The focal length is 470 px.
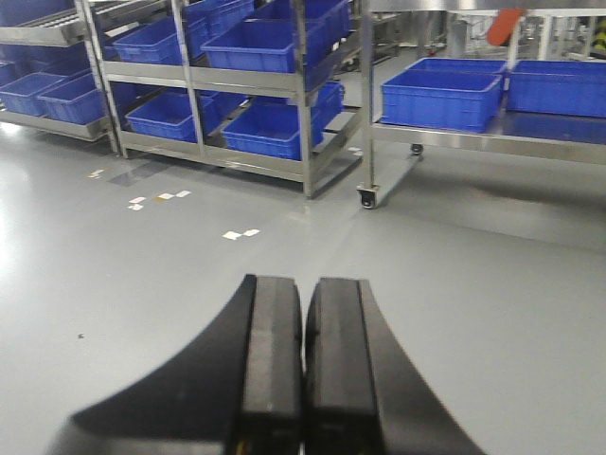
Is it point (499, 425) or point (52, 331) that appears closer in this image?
point (499, 425)

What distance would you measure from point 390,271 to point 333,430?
1602 millimetres

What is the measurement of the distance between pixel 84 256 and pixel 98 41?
1251mm

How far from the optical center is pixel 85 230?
2.032 m

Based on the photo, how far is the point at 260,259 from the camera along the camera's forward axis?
1754 mm

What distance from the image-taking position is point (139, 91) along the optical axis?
280.0 centimetres

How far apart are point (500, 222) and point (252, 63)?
120.5 centimetres

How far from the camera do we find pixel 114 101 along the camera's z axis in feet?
8.649

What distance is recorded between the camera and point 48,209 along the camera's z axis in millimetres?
2239

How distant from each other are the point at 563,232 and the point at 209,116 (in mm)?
1708

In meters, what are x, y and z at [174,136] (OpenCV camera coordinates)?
(-0.627, -0.368, 2.480)

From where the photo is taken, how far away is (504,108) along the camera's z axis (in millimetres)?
1971

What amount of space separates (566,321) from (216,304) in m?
1.051

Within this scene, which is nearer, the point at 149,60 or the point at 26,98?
the point at 149,60

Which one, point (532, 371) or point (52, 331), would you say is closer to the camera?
point (532, 371)

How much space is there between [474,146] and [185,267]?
45.37 inches

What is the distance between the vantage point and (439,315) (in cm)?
143.0

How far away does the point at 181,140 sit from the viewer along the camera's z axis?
8.077ft

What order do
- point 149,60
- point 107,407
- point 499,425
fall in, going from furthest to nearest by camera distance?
1. point 149,60
2. point 499,425
3. point 107,407

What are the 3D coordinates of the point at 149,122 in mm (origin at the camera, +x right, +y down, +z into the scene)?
(-769, -447, 2510)

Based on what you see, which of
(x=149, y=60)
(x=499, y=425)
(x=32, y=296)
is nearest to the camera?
(x=499, y=425)

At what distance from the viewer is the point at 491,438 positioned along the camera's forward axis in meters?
1.065

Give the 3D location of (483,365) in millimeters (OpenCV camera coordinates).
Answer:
(497, 416, 1251)
